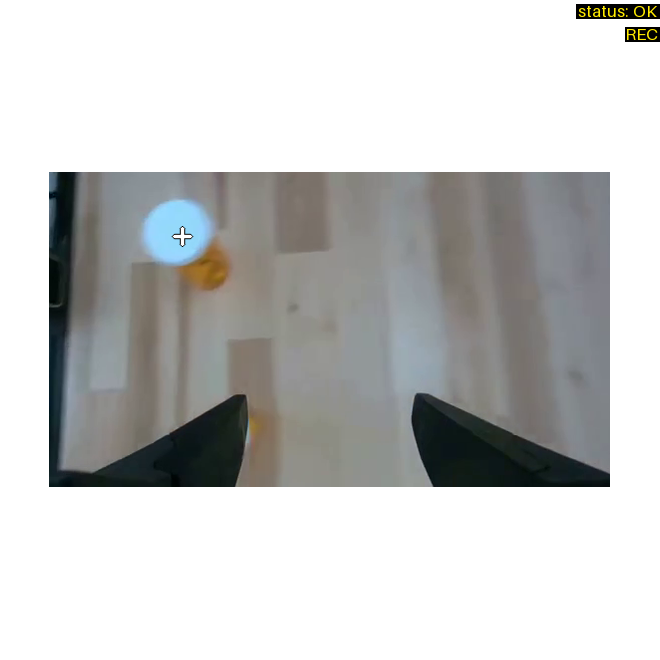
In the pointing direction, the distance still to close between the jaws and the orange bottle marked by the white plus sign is 13.1 cm.
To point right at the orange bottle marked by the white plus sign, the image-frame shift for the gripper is up.
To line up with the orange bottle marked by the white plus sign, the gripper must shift left.
